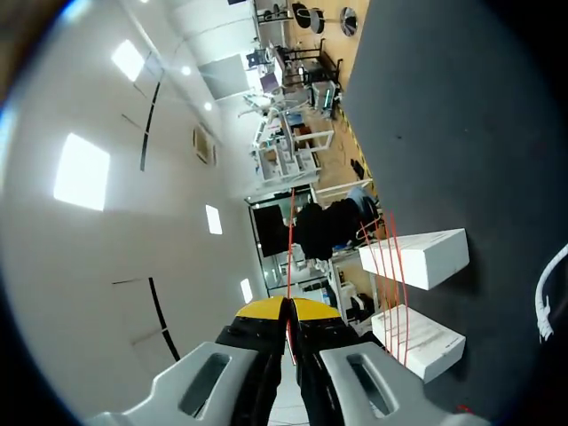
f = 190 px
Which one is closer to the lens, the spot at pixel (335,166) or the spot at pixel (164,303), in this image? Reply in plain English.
Between the spot at pixel (335,166) and the spot at pixel (164,303), the one more in the foreground is the spot at pixel (164,303).
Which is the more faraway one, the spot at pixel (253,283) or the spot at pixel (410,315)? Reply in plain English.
Given the spot at pixel (253,283) and the spot at pixel (410,315), the farther one from the lens is the spot at pixel (253,283).
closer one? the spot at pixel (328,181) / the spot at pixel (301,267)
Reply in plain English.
Of the spot at pixel (328,181) and the spot at pixel (301,267), the shallower in depth is the spot at pixel (301,267).
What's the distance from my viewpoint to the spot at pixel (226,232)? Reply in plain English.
The distance between the lens and the spot at pixel (226,232) is 4.33 meters.
